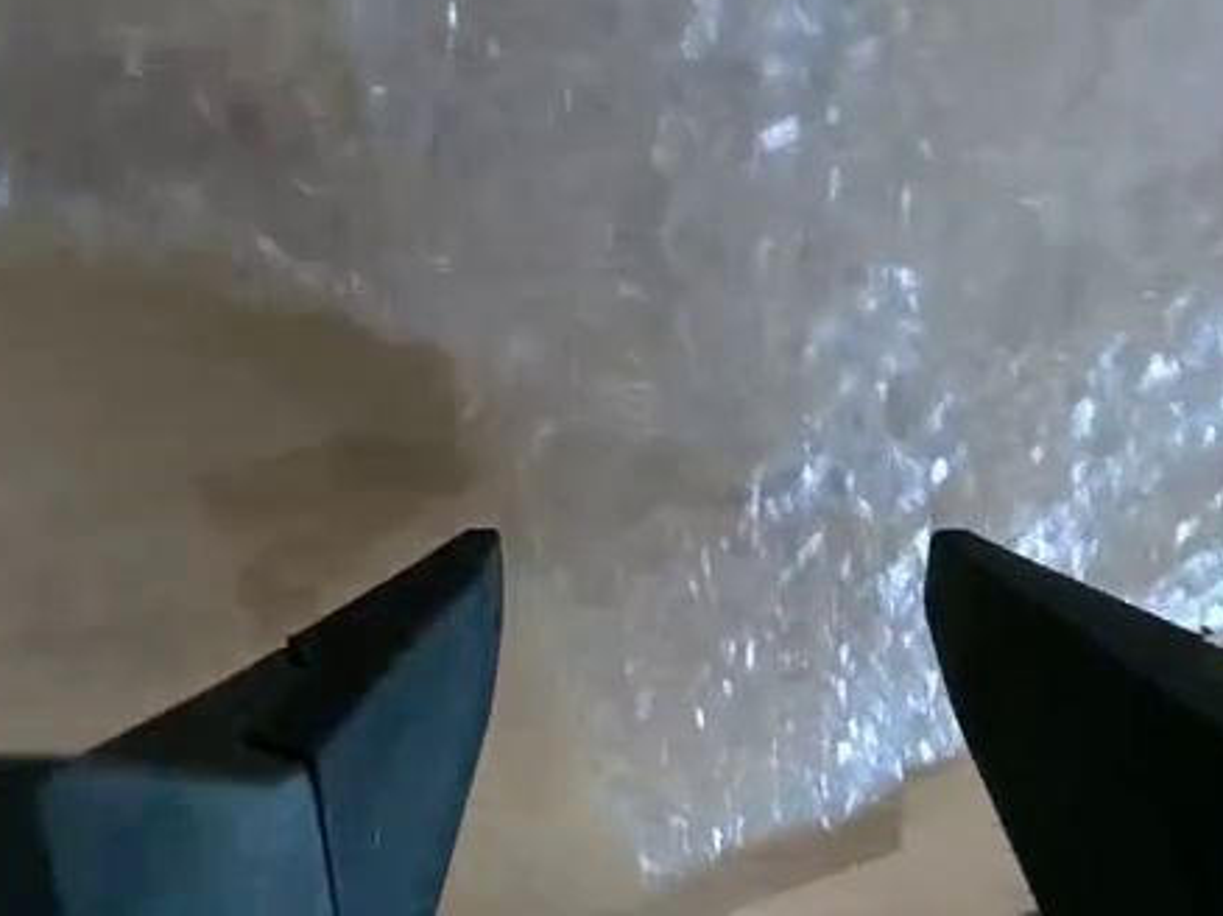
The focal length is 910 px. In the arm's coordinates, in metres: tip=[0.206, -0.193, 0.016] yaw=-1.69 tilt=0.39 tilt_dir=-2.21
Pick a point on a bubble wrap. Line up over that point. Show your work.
Bubble wrap: pixel (897, 219)
Going straight down, the gripper lands at: (669, 494)
Gap right in the picture ≈ 0.030 m
Gap up in the picture ≈ 0.036 m
Picture right, in the arm's axes = (cos(yaw), sin(yaw)) = (cos(-1.69), sin(-1.69)) = (-0.119, -0.993)
Picture up, in the arm's axes = (-sin(yaw), cos(yaw)) = (0.993, -0.119)
Move = gap right · picture right + gap up · picture up = 0.030 · (-0.119, -0.993) + 0.036 · (0.993, -0.119) = (0.032, -0.034) m
Target = tip + move = (0.206, -0.193) + (0.032, -0.034) = (0.238, -0.227) m
Distance to move = √(0.032² + (-0.034)²) = 0.047 m
Already lined up (within 0.02 m)? 0.047 ≥ 0.02, so no
